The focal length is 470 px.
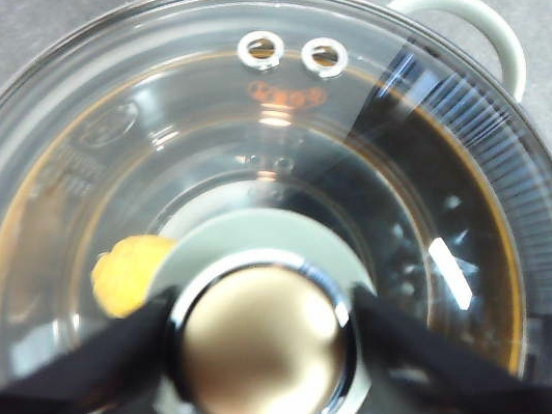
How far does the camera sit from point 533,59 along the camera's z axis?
0.33 m

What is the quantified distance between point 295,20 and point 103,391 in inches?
6.06

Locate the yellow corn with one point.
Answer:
[127,273]

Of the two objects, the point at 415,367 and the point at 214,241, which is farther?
the point at 214,241

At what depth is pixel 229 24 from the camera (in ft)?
0.61

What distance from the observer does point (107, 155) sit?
0.20 metres

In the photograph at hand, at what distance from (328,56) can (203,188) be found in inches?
3.34

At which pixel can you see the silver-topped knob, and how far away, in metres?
(263, 271), 0.107 metres

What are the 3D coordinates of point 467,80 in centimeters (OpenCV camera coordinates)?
(7.3, -4.9, 18.3)

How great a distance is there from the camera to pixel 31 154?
18.1 centimetres

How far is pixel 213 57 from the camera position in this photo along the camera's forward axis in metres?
0.19

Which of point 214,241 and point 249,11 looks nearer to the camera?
point 214,241

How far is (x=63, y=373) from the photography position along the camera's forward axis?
0.276ft

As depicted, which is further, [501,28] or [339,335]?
[501,28]

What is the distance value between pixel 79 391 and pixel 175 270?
0.05 metres

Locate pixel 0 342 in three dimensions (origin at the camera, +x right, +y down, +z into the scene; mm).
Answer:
(-107, 53, 182)

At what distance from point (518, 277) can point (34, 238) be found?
19.1cm

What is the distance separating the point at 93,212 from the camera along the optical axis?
0.680 feet

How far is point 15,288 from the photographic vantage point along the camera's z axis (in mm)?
188
